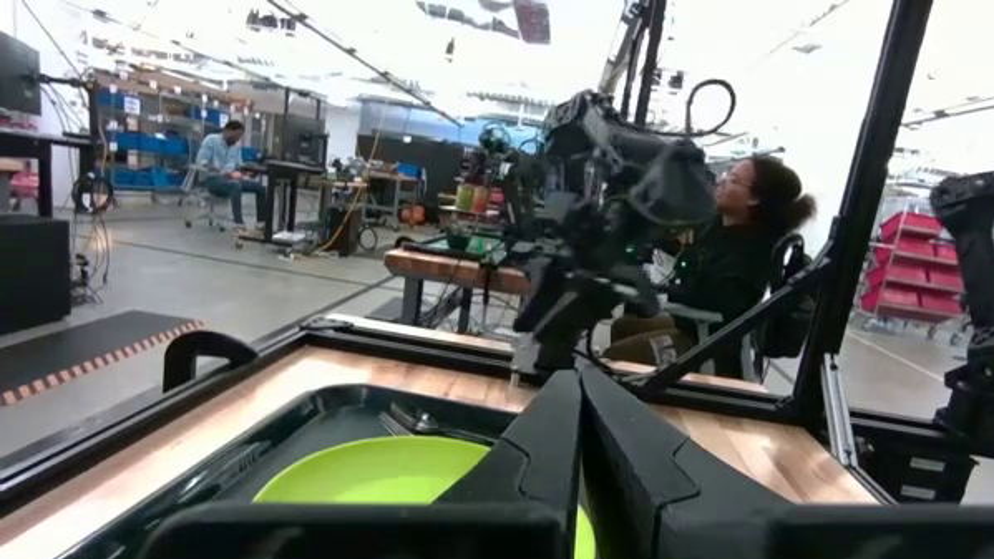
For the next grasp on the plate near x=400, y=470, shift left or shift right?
left

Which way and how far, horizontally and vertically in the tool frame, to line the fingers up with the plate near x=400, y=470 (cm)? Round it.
13 centimetres to the left, then 25 centimetres down

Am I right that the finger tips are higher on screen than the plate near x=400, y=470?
yes

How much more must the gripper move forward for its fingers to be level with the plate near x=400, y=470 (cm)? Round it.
around 30 centimetres

